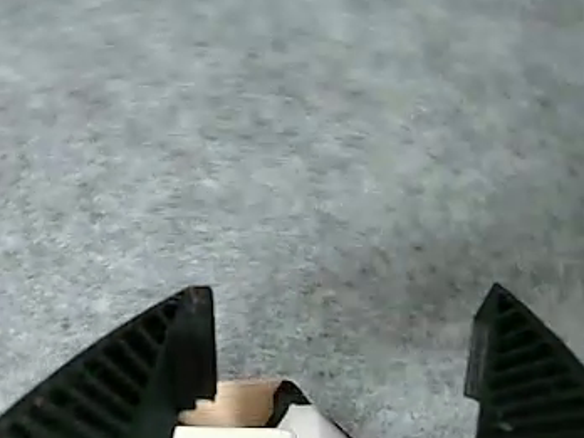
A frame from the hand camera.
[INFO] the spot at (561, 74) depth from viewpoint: 203 mm
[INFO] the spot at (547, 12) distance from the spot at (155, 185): 113 mm
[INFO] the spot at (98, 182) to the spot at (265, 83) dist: 56 mm
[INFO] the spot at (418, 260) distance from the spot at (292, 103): 65 mm
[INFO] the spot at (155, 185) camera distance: 214 mm
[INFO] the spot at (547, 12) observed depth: 194 mm
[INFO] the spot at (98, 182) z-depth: 213 mm
